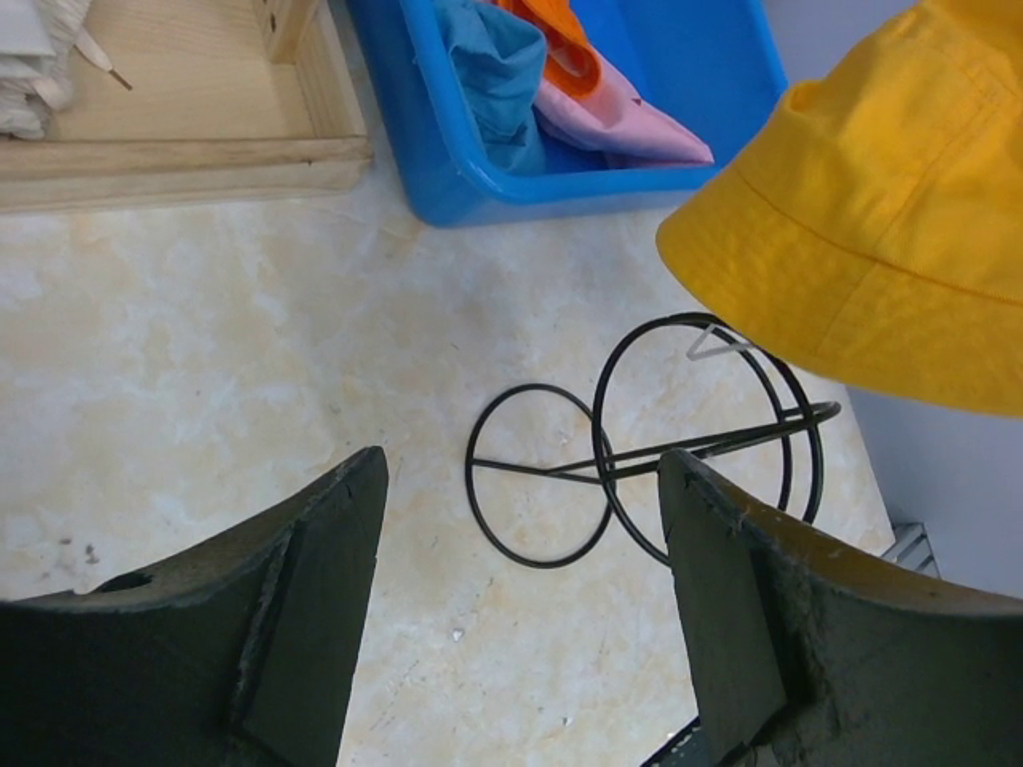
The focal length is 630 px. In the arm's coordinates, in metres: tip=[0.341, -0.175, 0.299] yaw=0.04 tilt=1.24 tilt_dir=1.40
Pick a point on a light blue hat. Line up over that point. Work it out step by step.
Light blue hat: pixel (497, 82)
Going straight down, the gripper lands at: (286, 534)
Offset right in the image ≈ 0.085 m
Offset up in the image ≈ 0.298 m
Image right, in the arm's axes = (cos(yaw), sin(yaw)) = (cos(0.04), sin(0.04)) = (0.999, 0.040)
Image up, in the arm's axes = (-sin(yaw), cos(yaw)) = (-0.040, 0.999)
Move = offset right * image right + offset up * image up = 0.085 * (0.999, 0.040) + 0.298 * (-0.040, 0.999) = (0.073, 0.301) m
Target = tip + move = (0.341, -0.175) + (0.073, 0.301) = (0.414, 0.126) m
Length of the move = sqrt(0.073^2 + 0.301^2) = 0.310 m
Lined up before the move (within 0.02 m)? 0.310 >= 0.02, so no
